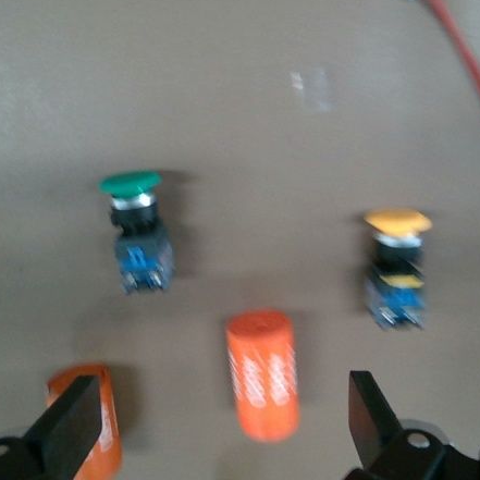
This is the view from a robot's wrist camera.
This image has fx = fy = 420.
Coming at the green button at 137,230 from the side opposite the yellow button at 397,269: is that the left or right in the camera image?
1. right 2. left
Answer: 2
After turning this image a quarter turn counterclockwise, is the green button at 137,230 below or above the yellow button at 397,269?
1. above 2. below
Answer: 2
